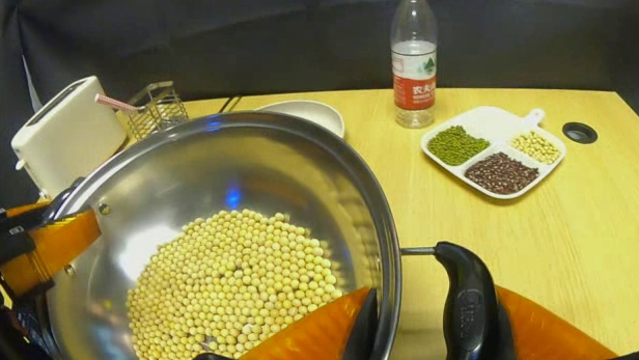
**Question:** So is the spot at <234, 347> further from the camera than 50 cm, would you say?
**Answer:** No.

**Question:** What's the distance to the spot at <578, 43> from the camera position (centimeters)? Number only.
**Answer:** 38.4

**Question:** Which of these two is further from the camera: the spot at <627, 247>, the spot at <507, 100>?
**Answer:** spot at <507, 100>

**Question:** Hey, which is nearer the camera, the spot at <555, 194> or the spot at <357, 93>?
**Answer:** spot at <555, 194>

**Question:** Find the distance between the spot at <212, 105> and the camera. [centimeters] Number only.
**Answer:** 64.1

**Question:** Judging from the image, how far is the spot at <627, 247> from the spot at <555, 194> (centimeters)? Number only.
**Answer:** 11.1

